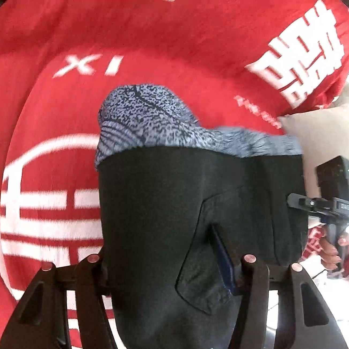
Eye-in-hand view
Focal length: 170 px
I'd like the distance from the camera to the point at (76, 182). (Unit: cm)
The camera's distance to the point at (76, 182) comes out to 14.6 cm.

How far does the point at (44, 99) lie from the point of view of this shot? (Unit: cm)
Judging by eye, the point at (44, 99) is 15.2 cm from the camera.

Which is closer to the camera if you compare the red blanket at (37, 113) and the black pants at (160, 215)?
Out of the red blanket at (37, 113) and the black pants at (160, 215), closest to the camera is the black pants.

Judging by depth only, is the point at (275, 140) nearer to the viewer than the point at (222, 250)? Yes or no?
no

Depth of the back pocket at (204, 282) from the viewer? (Unit: cm)
In this image, the depth of the back pocket at (204, 282) is roughly 8.7 cm.

